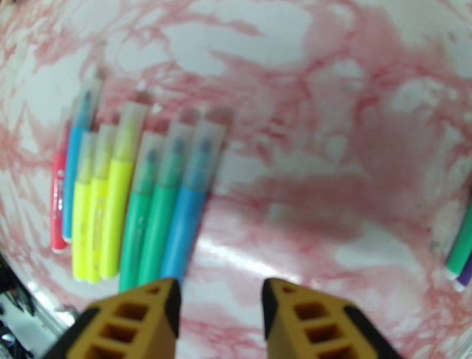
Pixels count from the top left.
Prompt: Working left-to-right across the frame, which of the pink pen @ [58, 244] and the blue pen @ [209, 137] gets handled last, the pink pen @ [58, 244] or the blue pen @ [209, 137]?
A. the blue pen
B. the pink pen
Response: A

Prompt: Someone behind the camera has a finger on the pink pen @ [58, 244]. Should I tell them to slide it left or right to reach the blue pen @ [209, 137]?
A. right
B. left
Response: A

